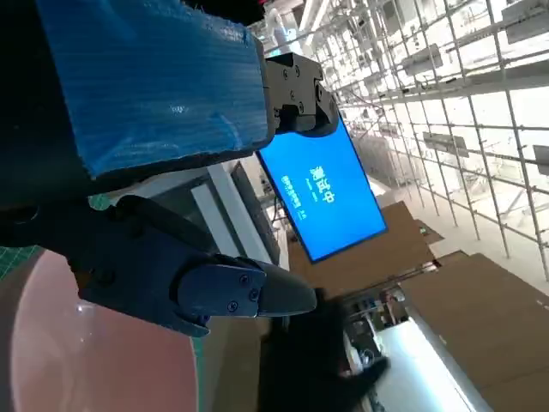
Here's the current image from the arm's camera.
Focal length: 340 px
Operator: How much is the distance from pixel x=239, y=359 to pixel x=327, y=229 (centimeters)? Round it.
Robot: 166 centimeters.
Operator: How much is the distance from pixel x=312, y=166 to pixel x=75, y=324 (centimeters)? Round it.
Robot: 106 centimeters.
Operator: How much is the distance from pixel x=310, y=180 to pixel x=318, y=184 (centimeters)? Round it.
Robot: 3 centimeters.
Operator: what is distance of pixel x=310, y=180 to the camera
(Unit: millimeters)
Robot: 1285 millimeters.
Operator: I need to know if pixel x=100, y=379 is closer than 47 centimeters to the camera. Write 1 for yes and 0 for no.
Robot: 1
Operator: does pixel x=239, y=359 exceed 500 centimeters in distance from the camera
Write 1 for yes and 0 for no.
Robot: 0
